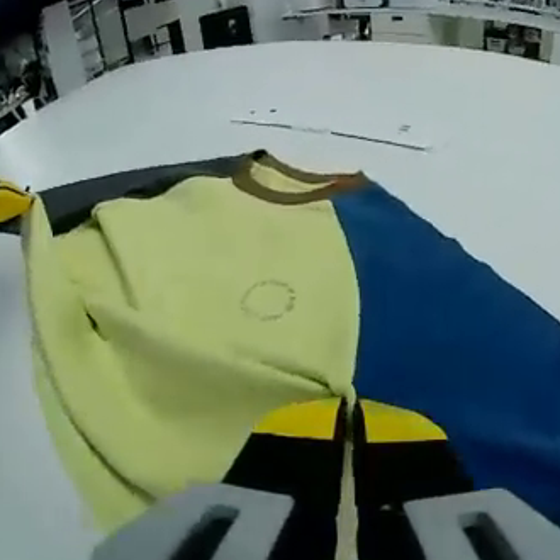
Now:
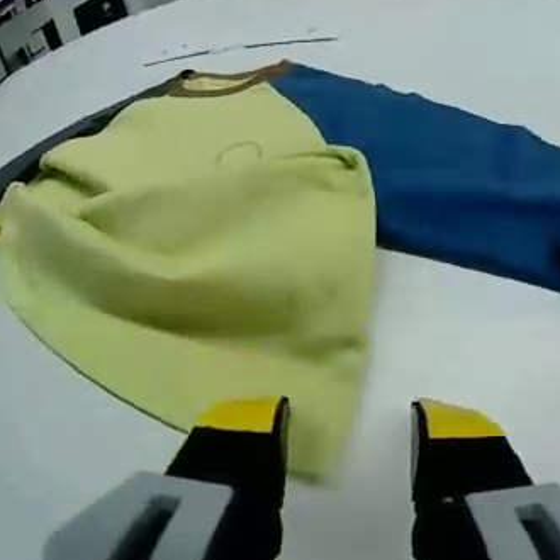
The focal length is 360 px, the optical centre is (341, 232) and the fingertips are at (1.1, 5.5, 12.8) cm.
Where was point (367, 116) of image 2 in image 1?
[422, 282]
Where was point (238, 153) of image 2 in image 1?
[269, 294]
